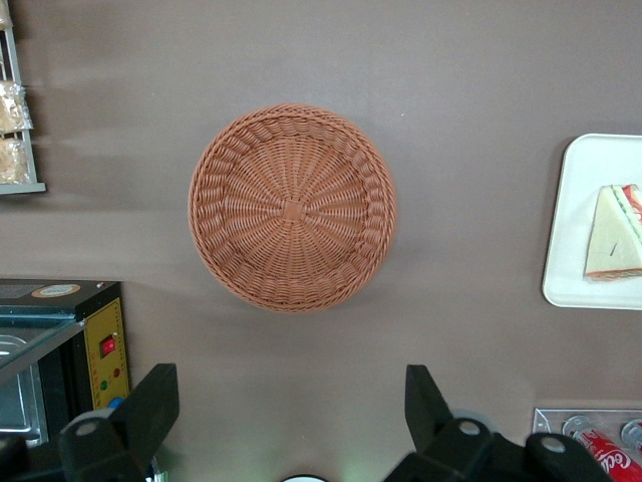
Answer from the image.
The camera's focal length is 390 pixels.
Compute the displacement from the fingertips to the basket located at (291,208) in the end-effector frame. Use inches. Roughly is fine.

left 1 in, up 1 in and forward 17 in

